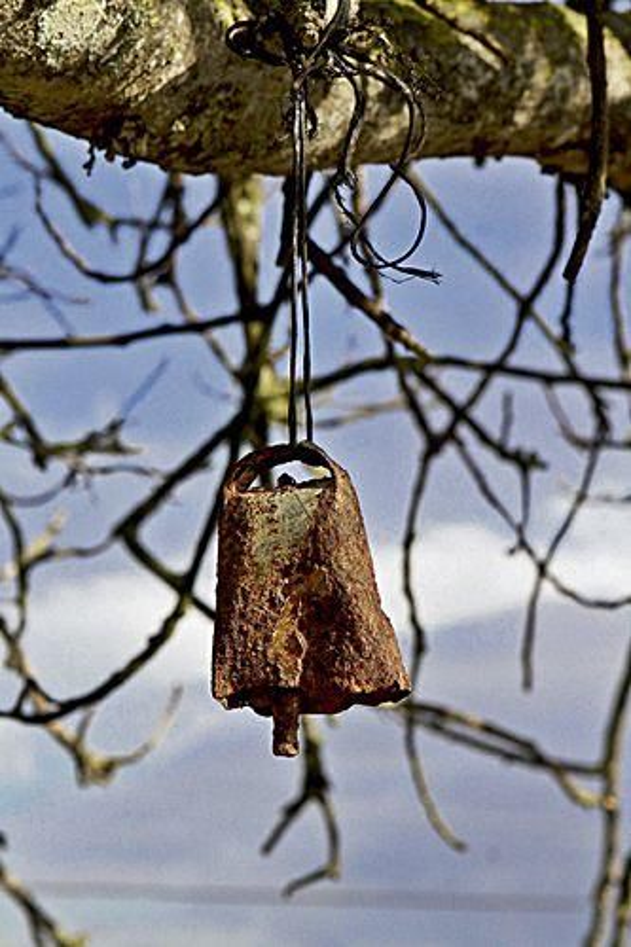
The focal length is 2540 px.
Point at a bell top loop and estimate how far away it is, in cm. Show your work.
Position in the image: (273, 461)
Opposite edges: (228, 476), (326, 453)
Size in pixels = √((326 − 228)² + (476 − 453)²) = 101 px
Physical size ≈ 4.0 cm
Distance from the camera = focal length × physical size / size in pixels = 2540 × 4.0 / 101 = 100.6 cm
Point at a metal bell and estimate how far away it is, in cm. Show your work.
Position in the image: (300, 597)
Opposite edges: (277, 446), (296, 752)
Size in pixels = √((296 − 277)² + (752 − 446)²) = 307 px
Physical size ≈ 11.9 cm
Distance from the camera = focal length × physical size / size in pixels = 2540 × 11.9 / 307 = 98.5 cm
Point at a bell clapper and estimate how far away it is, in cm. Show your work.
Position in the image: (287, 724)
Opposite edges: (285, 754), (287, 692)
Size in pixels = √((287 − 285)² + (754 − 692)²) = 62 px
Physical size ≈ 2.4 cm
Distance from the camera = focal length × physical size / size in pixels = 2540 × 2.4 / 62 = 98.3 cm
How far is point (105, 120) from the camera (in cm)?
122.9
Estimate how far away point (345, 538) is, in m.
0.988
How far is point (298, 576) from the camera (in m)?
0.986
